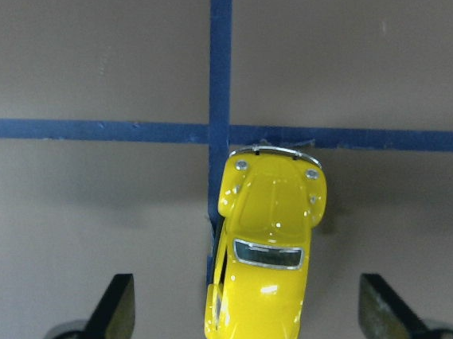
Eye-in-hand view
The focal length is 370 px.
Query: Which of the blue tape lines or the yellow beetle car has the larger y coordinate if y increases downward in the image?
Result: The yellow beetle car.
Query: A scanner reads this picture one horizontal line at a time, beginning with the bottom line. Which of the blue tape lines or the yellow beetle car does it reach first?
Result: The yellow beetle car.
